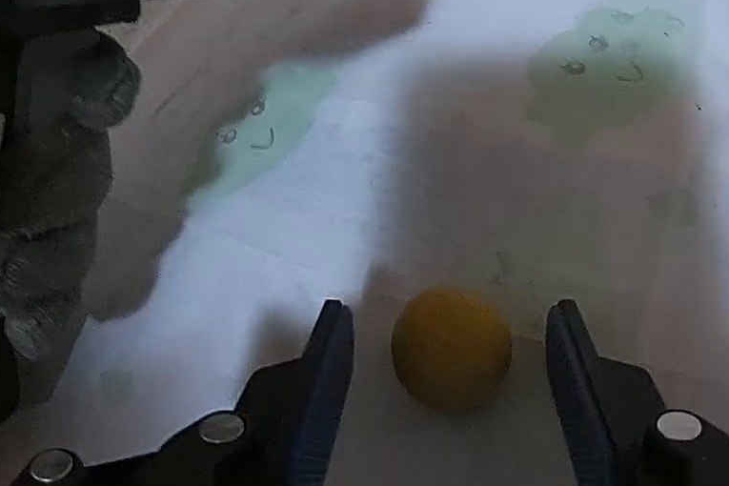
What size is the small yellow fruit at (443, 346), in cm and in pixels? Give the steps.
Real size: about 2.4 cm
Opposite edges: (395, 323), (504, 377)
Size in pixels = sqrt((504 - 395)^2 + (377 - 323)^2) = 122 px
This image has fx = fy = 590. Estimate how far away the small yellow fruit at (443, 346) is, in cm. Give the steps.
Distance = focal length * real size / size in pixels = 590 * 2.4 / 122 = 11.6 cm
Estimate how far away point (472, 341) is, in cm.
10.9
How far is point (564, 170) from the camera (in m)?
0.158
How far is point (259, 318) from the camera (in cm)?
15.0
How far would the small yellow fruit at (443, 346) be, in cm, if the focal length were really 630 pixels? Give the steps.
Distance = focal length * real size / size in pixels = 630 * 2.4 / 122 = 12.4 cm
